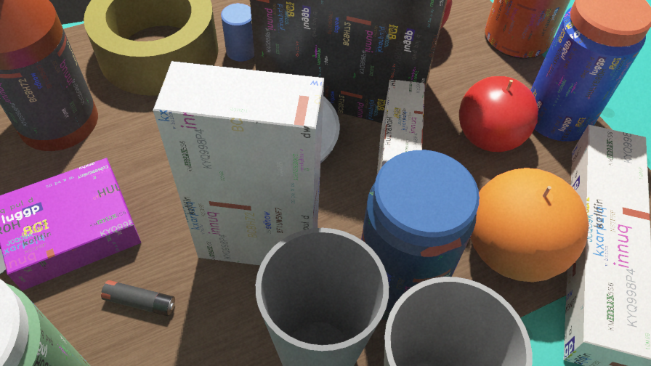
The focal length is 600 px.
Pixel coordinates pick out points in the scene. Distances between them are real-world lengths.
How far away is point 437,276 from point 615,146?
0.717 ft

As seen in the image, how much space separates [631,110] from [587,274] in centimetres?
21.9

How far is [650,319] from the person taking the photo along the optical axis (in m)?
0.399

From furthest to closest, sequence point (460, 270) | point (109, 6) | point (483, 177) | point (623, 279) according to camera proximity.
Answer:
point (109, 6) → point (483, 177) → point (460, 270) → point (623, 279)

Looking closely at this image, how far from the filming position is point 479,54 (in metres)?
0.592

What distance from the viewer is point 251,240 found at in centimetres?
42.2

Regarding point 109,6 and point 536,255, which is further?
point 109,6

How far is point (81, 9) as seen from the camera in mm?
950

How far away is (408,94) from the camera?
466 mm

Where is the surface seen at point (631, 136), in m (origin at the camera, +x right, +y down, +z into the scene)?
(0.250, -0.038, 0.489)

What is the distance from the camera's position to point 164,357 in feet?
1.352

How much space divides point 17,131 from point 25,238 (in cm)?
11.8

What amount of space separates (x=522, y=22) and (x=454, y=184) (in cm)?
27.7

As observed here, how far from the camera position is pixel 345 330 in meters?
0.414

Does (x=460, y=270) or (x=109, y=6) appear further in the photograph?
(x=109, y=6)

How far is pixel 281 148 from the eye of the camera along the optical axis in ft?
1.086

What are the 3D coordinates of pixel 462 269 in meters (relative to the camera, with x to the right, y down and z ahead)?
(0.105, 0.066, 0.458)
